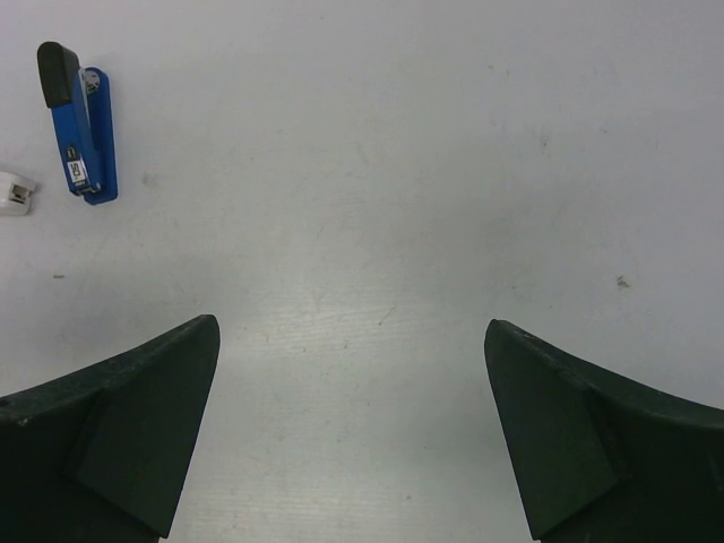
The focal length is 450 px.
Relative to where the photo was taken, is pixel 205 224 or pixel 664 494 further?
pixel 205 224

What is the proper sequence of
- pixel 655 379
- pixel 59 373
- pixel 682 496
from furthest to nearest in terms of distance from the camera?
pixel 59 373
pixel 655 379
pixel 682 496

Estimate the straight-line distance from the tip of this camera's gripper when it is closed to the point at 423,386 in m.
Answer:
0.25

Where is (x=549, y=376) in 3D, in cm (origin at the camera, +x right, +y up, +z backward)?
(4.3, -2.4, -10.0)

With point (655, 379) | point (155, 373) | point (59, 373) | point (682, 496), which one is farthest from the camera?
point (59, 373)

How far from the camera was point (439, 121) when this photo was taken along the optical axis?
42.0 cm

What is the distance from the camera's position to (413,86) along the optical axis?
0.43m

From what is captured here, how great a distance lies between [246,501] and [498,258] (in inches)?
11.85

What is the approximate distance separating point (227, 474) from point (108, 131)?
1.171ft

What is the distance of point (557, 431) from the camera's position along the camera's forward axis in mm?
96

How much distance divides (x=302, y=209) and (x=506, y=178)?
0.620 ft

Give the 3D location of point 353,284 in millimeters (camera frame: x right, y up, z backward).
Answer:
(-5, -13, -400)

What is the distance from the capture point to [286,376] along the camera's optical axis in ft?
1.29

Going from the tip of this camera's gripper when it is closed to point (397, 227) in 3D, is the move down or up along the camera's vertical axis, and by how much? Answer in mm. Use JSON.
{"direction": "up", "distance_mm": 57}

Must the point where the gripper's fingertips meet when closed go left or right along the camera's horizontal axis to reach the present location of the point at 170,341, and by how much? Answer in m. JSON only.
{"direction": "left", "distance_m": 0.046}

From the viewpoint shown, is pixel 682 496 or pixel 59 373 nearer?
pixel 682 496

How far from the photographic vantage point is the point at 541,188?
1.303 feet

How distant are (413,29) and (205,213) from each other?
27.5 cm

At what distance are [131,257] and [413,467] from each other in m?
0.33

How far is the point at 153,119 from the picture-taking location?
1.498ft

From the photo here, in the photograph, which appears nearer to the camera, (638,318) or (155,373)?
(155,373)

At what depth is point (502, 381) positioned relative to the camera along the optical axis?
0.429 feet

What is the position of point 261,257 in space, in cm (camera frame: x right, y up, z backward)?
(-9.1, 1.2, -41.5)

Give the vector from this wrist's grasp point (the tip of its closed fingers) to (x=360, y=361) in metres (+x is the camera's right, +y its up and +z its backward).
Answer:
(0.003, -0.061, -0.238)

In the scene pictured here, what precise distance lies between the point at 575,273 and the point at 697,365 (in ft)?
0.39

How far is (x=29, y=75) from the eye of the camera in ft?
1.59

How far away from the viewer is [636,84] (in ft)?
1.33
